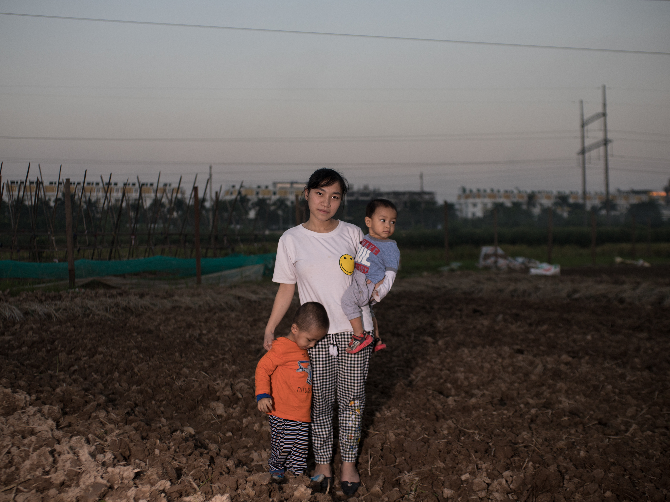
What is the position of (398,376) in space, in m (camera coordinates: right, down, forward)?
(0.50, 0.99, 3.94)

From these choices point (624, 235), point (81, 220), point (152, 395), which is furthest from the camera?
point (624, 235)

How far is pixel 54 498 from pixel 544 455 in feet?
7.60

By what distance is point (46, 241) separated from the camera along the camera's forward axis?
9.06 metres

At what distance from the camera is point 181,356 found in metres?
4.06

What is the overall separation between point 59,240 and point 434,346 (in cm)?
762

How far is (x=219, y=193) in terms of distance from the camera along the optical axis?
1143 cm

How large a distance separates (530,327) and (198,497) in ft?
14.9

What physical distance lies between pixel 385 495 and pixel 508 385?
5.84ft

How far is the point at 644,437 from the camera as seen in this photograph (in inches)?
113

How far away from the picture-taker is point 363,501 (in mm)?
2247

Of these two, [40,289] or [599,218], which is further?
[599,218]

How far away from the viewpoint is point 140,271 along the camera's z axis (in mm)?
7649

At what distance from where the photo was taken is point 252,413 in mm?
3109

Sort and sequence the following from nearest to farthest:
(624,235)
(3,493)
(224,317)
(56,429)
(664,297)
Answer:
(3,493) → (56,429) → (224,317) → (664,297) → (624,235)

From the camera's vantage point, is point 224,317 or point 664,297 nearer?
point 224,317

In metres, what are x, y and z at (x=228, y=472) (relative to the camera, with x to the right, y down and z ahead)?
(-0.49, 1.02, 2.28)

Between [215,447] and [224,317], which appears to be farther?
[224,317]

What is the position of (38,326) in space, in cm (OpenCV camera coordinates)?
(-263, 67, 442)

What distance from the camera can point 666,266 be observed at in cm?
1431

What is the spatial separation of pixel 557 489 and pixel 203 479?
64.2 inches

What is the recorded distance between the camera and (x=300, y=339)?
2136mm

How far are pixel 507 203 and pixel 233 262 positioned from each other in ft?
132
